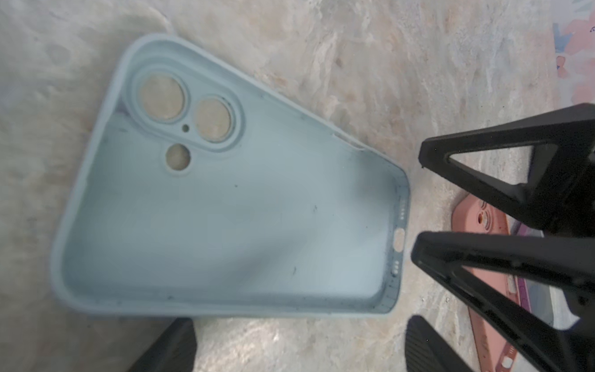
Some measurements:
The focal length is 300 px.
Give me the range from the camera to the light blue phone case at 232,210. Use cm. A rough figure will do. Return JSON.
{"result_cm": 11}
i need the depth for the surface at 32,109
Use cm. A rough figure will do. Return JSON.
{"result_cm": 8}
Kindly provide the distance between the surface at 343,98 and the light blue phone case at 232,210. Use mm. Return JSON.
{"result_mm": 79}
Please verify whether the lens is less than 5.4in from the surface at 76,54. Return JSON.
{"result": true}
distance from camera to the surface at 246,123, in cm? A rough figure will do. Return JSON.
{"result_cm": 11}
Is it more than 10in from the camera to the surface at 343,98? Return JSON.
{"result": false}
